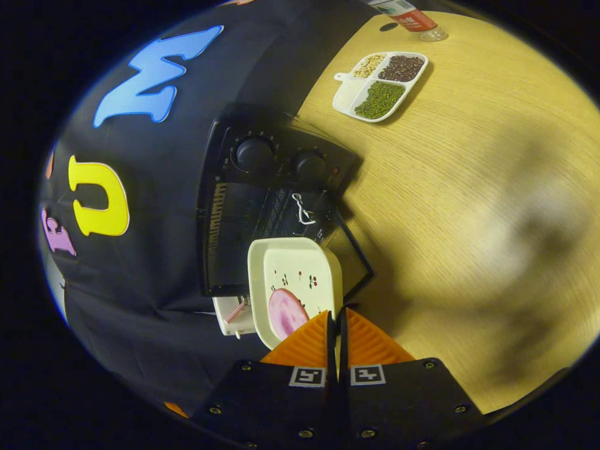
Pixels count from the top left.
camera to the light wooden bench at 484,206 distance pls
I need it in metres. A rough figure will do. 0.11
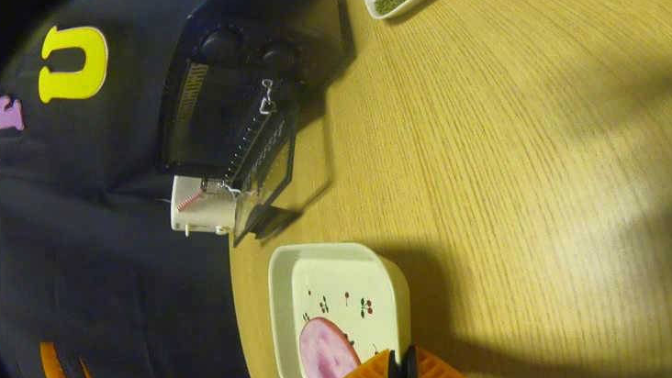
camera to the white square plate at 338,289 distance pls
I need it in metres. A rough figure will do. 0.19
